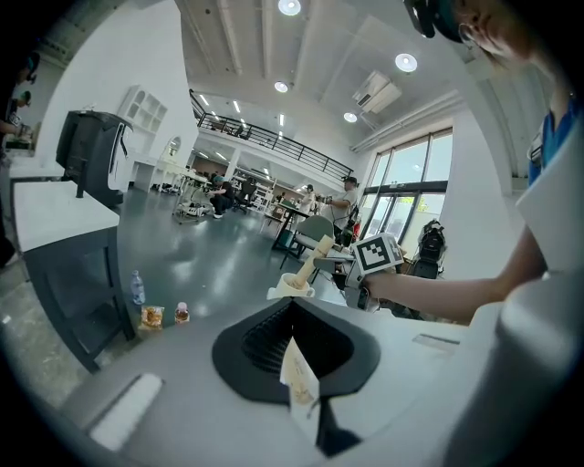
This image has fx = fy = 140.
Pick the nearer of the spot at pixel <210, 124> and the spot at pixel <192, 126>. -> spot at pixel <192, 126>
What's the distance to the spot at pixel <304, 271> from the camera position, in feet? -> 1.2
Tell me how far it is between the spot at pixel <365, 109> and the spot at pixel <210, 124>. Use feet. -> 21.8
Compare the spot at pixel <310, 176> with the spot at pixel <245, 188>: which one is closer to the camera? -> spot at pixel <245, 188>
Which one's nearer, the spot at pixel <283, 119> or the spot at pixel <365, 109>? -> spot at pixel <365, 109>
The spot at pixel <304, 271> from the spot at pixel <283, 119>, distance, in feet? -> 26.8
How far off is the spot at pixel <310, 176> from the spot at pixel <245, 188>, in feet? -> 10.5
